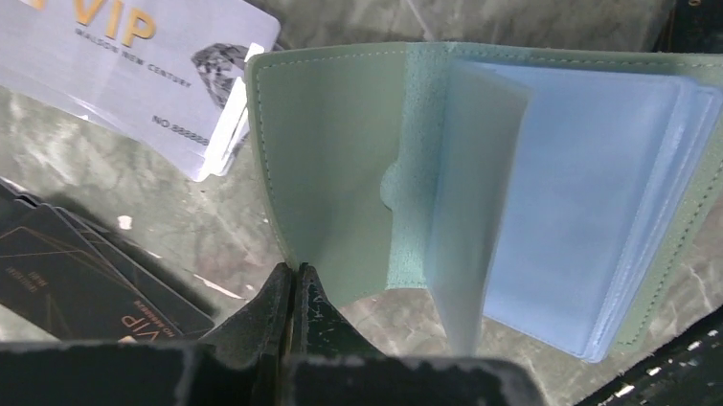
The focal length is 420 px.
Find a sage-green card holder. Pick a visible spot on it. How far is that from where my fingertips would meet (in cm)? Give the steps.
Where the fingertips would meet: pixel (298, 273), depth ≈ 14.9 cm
Sage-green card holder: pixel (490, 174), depth ≈ 12.3 cm
Forward = object depth − fingertip depth = 12.3 − 14.9 = -2.6 cm
Right of the fingertips ≈ 5.8 cm
Down from the fingertips ≈ -3.2 cm
Distance = √(forward² + right² + down²) = √((-2.6)² + 5.8² + (-3.2)²) = 7.1 cm
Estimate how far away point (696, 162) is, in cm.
10.8
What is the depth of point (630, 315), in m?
0.14
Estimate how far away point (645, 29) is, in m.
0.14
